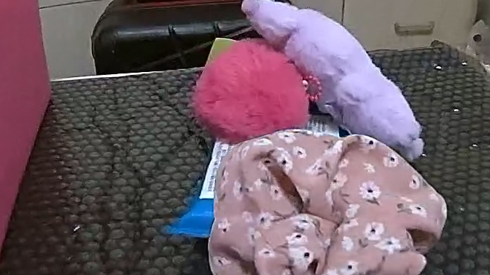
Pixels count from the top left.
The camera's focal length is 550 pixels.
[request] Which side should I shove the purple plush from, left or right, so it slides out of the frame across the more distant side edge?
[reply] Right
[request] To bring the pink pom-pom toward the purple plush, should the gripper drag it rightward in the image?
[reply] Yes
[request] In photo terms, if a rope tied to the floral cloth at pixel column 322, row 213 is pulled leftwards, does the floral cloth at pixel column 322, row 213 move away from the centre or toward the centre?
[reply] Toward the centre
